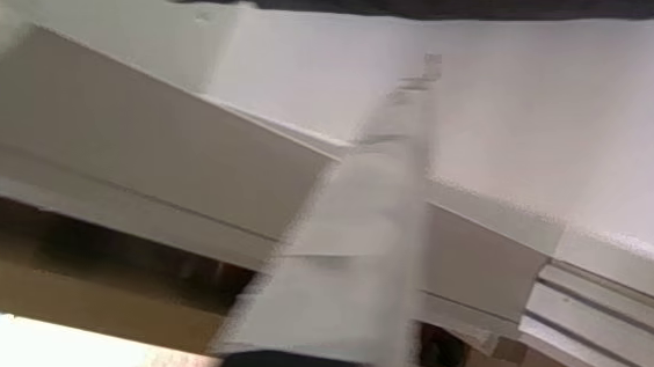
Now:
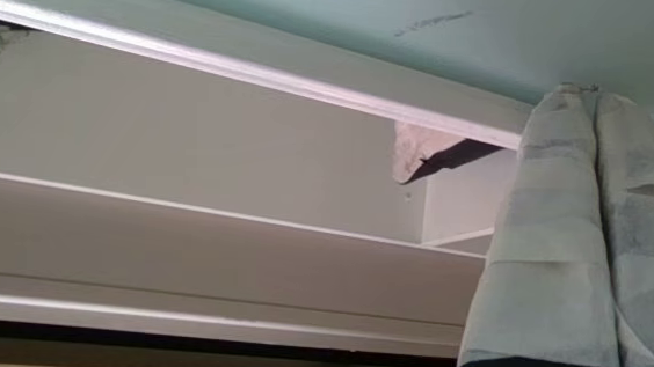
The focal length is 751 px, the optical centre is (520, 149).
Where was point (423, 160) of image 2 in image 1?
out of view
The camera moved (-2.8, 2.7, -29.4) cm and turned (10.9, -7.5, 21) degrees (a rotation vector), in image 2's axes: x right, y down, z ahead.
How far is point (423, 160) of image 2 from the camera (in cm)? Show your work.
Match in image 1: out of view, so can't triangulate
Estimated depth ≈ 72.7 cm
